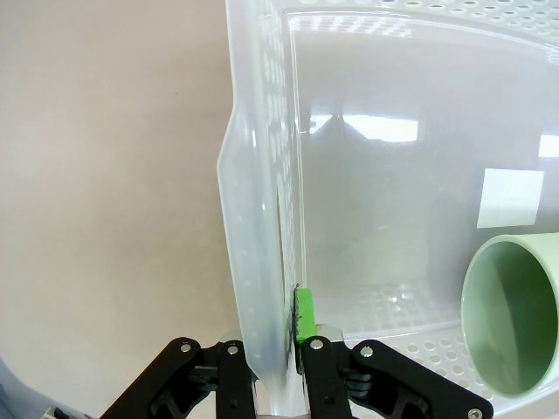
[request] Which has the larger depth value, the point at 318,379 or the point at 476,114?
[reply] the point at 476,114
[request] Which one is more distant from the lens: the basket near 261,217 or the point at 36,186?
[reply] the point at 36,186
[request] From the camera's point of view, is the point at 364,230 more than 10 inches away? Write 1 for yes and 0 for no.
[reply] 0
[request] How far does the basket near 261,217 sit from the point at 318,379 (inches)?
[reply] 2.0 inches
